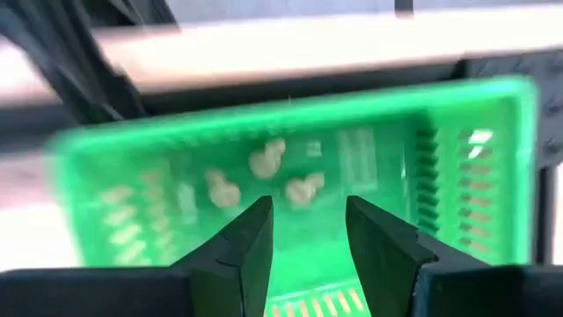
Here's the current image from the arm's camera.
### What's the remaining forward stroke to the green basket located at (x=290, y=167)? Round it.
About 3 centimetres along the axis.

